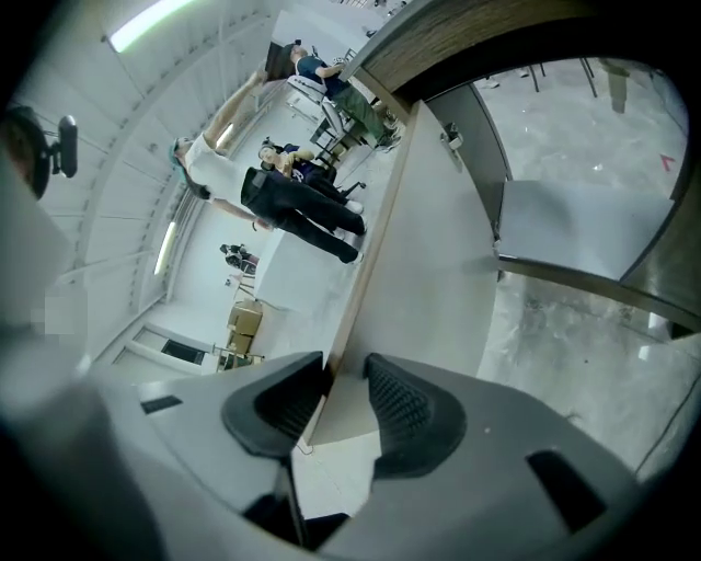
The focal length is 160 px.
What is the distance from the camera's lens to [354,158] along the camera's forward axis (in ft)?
8.406

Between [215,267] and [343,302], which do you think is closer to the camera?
[343,302]

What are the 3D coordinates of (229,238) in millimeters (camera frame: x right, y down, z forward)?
(-3040, -961, 3674)

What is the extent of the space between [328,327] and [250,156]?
4.519 meters

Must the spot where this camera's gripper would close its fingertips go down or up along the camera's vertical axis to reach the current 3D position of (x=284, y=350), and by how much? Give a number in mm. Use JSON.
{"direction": "down", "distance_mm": 877}

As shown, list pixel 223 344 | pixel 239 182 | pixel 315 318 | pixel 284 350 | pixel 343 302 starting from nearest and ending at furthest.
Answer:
pixel 239 182 → pixel 343 302 → pixel 315 318 → pixel 284 350 → pixel 223 344

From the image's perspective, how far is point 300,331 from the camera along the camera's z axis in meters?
1.722

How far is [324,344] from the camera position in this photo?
1284mm

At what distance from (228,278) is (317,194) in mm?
4171

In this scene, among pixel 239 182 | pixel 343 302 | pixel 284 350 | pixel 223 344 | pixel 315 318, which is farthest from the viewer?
pixel 223 344

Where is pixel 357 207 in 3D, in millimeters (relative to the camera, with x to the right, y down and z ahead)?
(101, -685, 1588)

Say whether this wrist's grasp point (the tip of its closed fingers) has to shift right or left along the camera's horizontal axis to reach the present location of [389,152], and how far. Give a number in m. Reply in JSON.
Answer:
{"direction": "right", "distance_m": 0.499}

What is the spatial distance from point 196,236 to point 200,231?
0.555 feet

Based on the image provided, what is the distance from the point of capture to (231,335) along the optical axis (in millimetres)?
3257

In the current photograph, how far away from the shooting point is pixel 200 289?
3.558 metres

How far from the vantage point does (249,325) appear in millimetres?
3389

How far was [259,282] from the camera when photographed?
1.358 m

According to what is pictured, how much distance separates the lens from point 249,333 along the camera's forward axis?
3402 mm

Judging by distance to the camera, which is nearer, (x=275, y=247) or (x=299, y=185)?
(x=299, y=185)

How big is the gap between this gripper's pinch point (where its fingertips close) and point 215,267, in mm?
5002

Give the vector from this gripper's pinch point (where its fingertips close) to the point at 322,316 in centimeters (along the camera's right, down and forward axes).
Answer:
(-22.2, 31.8, 137.1)

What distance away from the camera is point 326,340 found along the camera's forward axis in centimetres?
128.0

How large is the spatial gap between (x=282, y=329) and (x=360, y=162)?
2.735 meters

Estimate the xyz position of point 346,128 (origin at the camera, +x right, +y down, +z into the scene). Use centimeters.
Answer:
(-1.7, -287.1, 259.6)

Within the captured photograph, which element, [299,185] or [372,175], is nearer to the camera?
[299,185]

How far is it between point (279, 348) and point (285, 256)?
137.8 cm

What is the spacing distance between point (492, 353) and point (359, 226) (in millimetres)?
1215
